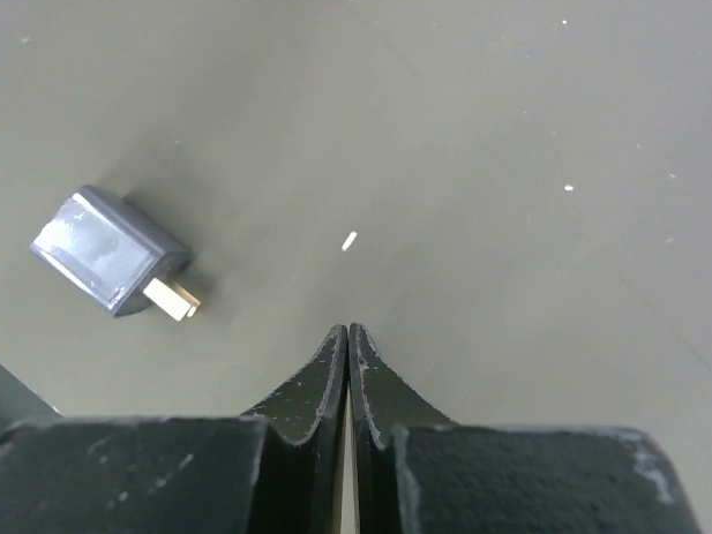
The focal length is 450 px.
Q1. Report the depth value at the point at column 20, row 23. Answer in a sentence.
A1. Looking through the camera, the point at column 20, row 23 is about 16 cm away.

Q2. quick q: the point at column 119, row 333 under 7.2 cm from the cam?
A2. No

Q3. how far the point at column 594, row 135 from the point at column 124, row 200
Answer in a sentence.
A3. Taking depth into account, the point at column 594, row 135 and the point at column 124, row 200 are 18 cm apart.

